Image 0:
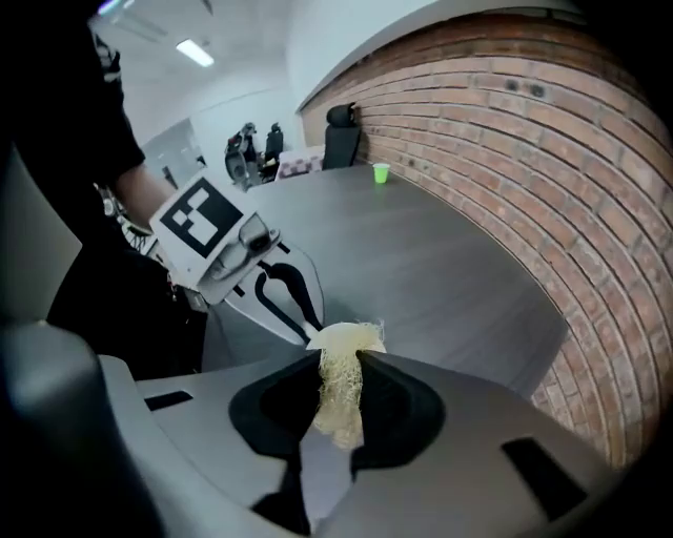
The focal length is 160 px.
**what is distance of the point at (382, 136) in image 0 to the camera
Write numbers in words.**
seventy-six centimetres

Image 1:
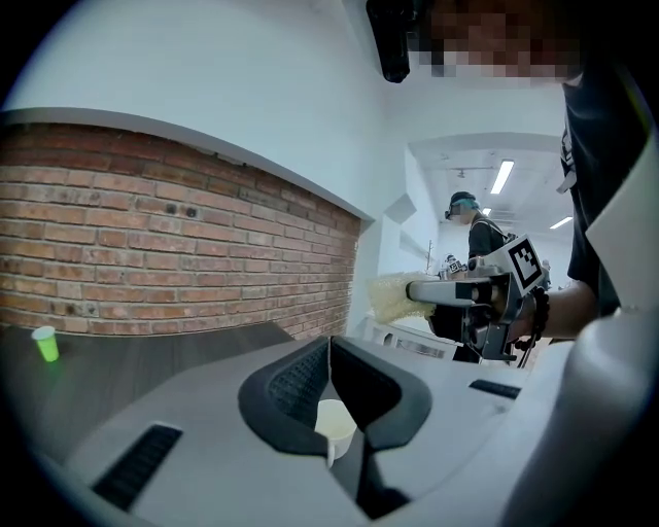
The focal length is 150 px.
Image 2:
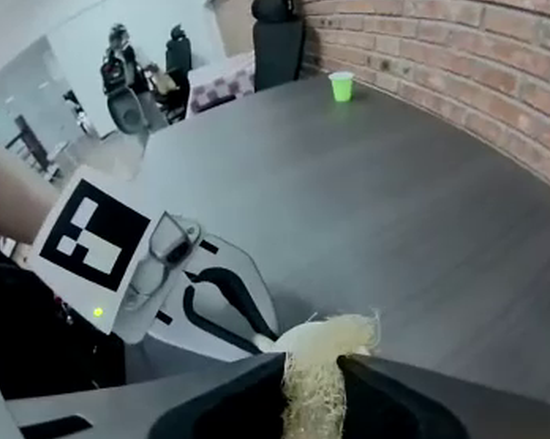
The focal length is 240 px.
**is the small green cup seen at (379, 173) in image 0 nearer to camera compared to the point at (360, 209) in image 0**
nope

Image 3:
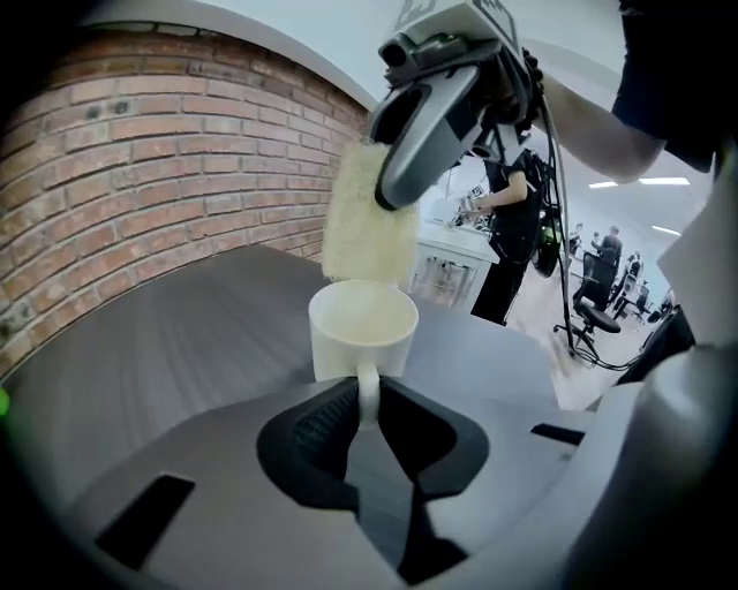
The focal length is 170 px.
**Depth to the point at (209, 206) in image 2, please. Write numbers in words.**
forty-eight centimetres

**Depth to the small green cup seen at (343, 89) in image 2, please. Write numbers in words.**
sixty-eight centimetres

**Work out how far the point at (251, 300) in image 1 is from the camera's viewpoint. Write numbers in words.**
sixty-six centimetres

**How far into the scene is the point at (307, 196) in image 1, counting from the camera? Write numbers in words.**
eighty-four centimetres

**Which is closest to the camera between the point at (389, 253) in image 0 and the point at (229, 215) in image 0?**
the point at (229, 215) in image 0

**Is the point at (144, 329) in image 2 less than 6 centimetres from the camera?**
nope

